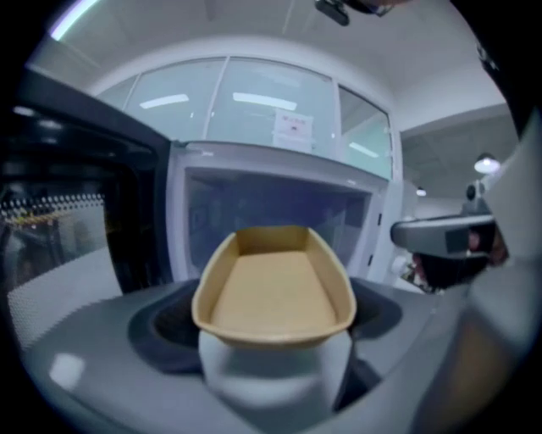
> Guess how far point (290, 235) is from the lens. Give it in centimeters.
Approximately 17.5 centimeters
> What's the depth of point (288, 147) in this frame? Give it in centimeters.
Approximately 88.7 centimeters
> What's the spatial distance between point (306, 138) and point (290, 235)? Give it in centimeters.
Approximately 100.4 centimeters
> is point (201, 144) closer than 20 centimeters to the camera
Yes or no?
Yes
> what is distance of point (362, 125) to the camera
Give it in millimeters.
Approximately 1160 millimeters
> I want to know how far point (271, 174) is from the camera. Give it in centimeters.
Approximately 14.5 centimeters
